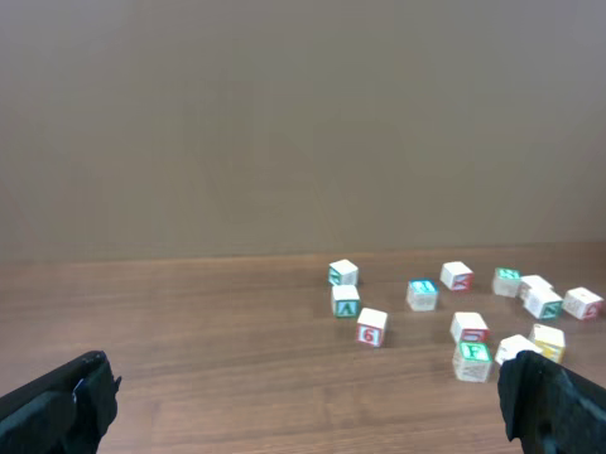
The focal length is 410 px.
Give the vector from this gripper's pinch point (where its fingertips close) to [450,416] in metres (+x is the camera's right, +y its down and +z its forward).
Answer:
(0.142, 0.151, 0.298)

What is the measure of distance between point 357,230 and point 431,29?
0.311 meters

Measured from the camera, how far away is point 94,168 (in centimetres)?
57.4

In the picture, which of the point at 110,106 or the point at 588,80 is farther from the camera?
the point at 588,80

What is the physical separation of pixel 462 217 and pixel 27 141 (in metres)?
0.658

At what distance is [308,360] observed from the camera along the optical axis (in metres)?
0.456

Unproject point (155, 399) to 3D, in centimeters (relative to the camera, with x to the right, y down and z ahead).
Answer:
(-14.4, 16.9, 40.4)

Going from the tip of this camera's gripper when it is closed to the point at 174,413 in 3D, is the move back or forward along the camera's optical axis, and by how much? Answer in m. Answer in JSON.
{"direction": "forward", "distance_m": 0.295}

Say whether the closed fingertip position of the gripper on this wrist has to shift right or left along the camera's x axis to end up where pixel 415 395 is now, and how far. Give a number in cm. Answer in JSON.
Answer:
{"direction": "right", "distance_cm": 11.4}

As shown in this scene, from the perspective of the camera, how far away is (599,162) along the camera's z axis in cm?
67.3

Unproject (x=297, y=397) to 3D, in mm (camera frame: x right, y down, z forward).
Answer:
(-5, 171, 409)

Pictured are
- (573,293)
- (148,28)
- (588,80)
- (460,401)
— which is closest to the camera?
(460,401)

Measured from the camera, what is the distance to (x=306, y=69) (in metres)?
0.551

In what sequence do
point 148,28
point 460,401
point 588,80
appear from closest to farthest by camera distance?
1. point 460,401
2. point 148,28
3. point 588,80

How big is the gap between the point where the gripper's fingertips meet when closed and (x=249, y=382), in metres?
0.360

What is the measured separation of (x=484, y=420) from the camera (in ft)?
1.276

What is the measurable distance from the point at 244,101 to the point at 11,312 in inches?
15.77

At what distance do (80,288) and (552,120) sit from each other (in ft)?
2.443

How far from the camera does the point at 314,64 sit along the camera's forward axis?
55.0cm

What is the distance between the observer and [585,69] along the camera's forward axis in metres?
0.600

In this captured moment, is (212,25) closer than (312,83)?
Yes

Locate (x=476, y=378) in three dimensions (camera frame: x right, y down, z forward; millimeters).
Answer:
(186, 163, 431)

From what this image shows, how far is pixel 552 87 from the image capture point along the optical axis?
0.605 m

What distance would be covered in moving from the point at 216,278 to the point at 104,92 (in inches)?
11.33

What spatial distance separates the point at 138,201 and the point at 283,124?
23.9 cm

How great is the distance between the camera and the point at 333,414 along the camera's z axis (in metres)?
0.393

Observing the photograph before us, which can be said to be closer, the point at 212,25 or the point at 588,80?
the point at 212,25
